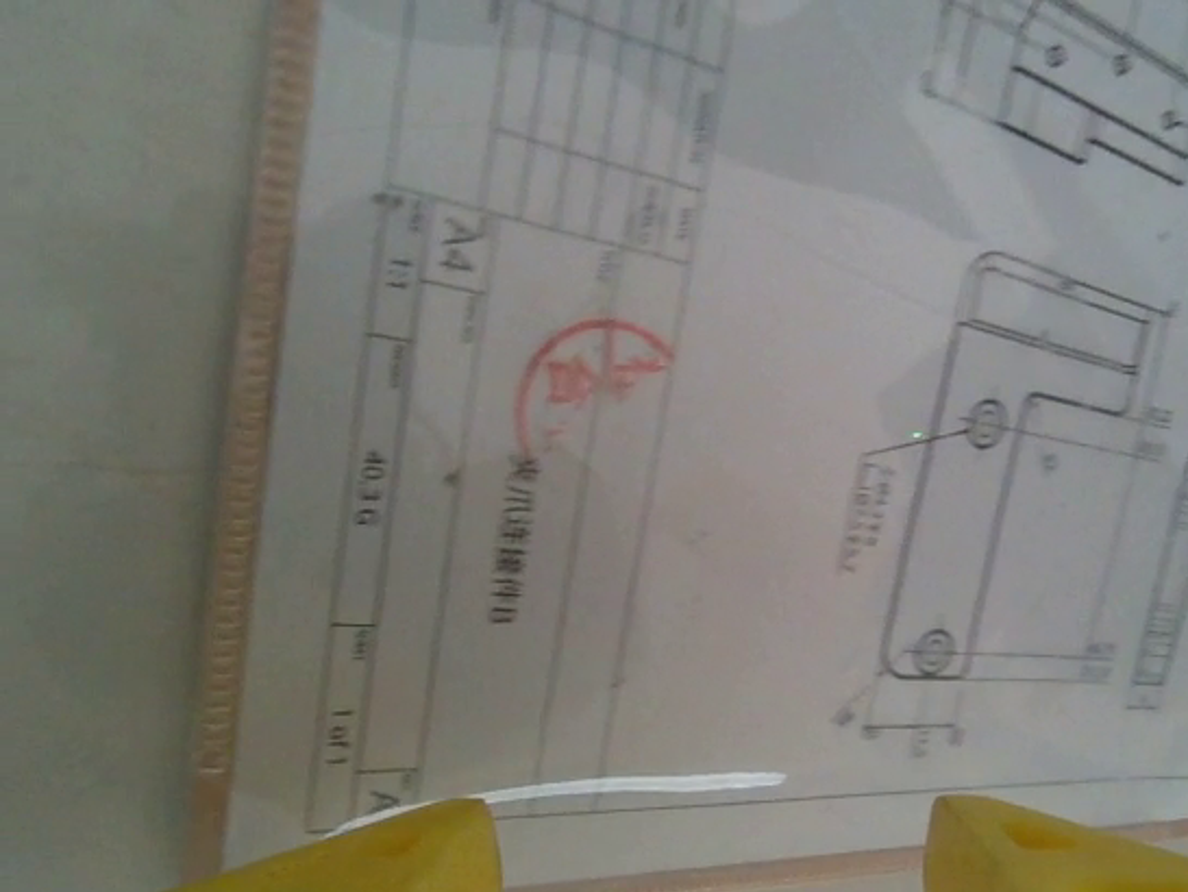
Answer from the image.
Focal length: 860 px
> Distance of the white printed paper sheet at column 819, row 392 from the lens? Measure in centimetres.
Around 13.2cm.
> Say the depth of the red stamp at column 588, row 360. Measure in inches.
Around 4.5in.
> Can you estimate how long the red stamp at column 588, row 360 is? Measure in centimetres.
Around 2.1cm.
